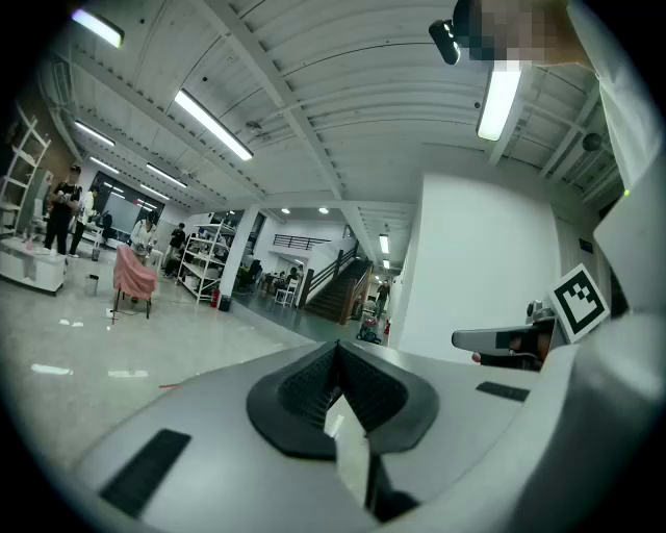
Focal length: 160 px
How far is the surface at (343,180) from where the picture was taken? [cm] approx. 243.4 centimeters
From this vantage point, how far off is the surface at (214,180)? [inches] approx. 122.8 inches
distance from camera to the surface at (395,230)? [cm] approx. 363.8 centimeters
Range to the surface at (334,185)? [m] approx. 2.329 meters
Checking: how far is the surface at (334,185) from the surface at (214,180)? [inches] approx. 126.9 inches
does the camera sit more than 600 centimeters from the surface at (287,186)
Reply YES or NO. NO
